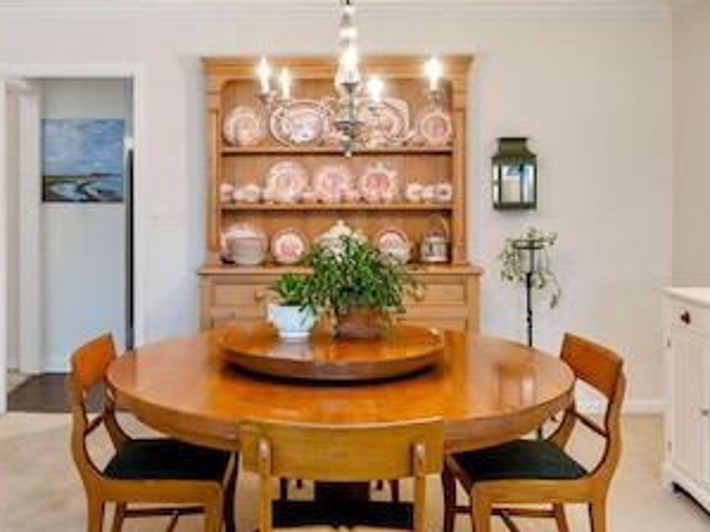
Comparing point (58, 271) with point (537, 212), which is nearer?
point (537, 212)

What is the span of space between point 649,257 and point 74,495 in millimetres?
3416

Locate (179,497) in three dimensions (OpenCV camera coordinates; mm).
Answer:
(-542, 711, 2459)

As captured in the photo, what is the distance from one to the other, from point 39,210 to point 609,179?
4080mm

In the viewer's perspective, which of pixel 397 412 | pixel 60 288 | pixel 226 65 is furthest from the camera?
pixel 60 288

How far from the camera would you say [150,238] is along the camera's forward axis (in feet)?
15.3

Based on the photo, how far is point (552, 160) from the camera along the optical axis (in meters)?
4.70

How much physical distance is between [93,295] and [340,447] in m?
4.65

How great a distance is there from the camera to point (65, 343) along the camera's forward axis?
605 cm

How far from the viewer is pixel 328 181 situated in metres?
4.73

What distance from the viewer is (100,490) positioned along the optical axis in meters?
2.49

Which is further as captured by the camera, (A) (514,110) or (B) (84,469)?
(A) (514,110)

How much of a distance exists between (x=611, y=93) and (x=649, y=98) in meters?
0.23

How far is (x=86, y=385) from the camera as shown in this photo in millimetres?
2582

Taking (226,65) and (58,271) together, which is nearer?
(226,65)

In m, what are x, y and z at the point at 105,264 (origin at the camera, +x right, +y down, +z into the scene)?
(-1.90, -0.01, 6.02)

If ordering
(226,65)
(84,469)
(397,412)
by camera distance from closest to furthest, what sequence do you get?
(397,412) < (84,469) < (226,65)

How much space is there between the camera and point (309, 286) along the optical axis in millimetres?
2697

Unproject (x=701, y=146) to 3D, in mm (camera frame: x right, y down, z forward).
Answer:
(1924, -669, 4405)

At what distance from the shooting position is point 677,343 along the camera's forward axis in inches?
136

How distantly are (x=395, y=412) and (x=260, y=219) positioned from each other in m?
2.80

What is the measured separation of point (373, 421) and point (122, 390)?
0.78 meters

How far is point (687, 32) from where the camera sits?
452cm
